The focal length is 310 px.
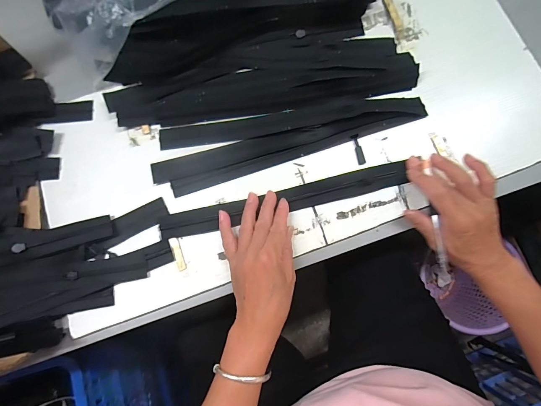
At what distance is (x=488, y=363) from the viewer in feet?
2.820

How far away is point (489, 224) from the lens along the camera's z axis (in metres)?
0.363

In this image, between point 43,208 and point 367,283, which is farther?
point 367,283

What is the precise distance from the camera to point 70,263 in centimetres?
38.3

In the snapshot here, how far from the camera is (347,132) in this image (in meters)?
0.408

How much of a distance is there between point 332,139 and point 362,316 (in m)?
0.307

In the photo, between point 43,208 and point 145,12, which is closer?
point 145,12

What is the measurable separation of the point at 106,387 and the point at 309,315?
0.652m

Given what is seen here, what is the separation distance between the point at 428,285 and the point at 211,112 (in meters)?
0.974

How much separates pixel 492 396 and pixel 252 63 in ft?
2.965

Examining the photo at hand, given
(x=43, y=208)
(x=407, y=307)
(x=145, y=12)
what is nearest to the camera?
(x=145, y=12)

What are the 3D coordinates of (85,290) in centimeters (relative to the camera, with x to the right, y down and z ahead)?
(-23.0, 10.8, 38.1)

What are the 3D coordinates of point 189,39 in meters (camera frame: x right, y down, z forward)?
(-0.110, -0.221, 0.416)

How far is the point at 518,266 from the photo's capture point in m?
0.367

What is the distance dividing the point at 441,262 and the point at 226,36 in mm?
396

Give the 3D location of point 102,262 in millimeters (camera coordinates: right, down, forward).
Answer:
(-213, 76, 391)

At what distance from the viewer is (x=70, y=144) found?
1.396 ft

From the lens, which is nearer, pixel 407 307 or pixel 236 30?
pixel 236 30

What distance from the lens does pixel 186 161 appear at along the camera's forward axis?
41.5 centimetres

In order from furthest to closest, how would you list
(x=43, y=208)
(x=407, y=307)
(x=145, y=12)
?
1. (x=407, y=307)
2. (x=43, y=208)
3. (x=145, y=12)

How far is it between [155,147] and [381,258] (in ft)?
1.336

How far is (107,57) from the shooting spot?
0.399m

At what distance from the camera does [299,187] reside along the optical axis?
403 mm
